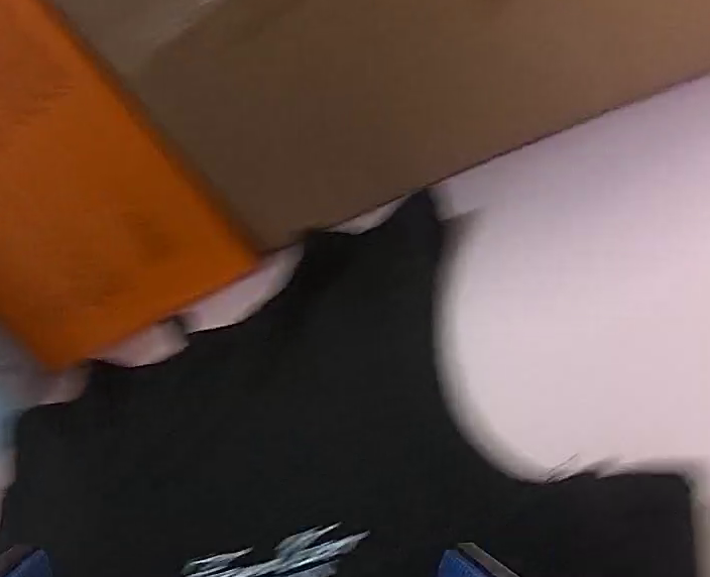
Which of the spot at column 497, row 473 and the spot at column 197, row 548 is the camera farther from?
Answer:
The spot at column 197, row 548
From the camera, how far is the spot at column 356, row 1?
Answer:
About 35.8 cm
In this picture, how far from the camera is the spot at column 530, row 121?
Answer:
About 38.2 cm
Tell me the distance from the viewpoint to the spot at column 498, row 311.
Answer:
About 29.2 cm
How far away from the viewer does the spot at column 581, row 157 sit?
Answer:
About 34.8 cm
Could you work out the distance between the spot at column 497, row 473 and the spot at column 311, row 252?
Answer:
About 20.1 cm
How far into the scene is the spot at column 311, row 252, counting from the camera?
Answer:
About 39.3 cm
